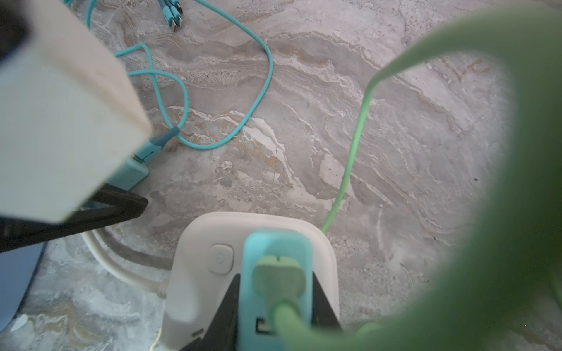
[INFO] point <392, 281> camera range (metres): 0.138
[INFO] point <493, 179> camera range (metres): 0.151
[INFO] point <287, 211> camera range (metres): 0.152
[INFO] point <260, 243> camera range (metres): 0.071
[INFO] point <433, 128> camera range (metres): 0.163
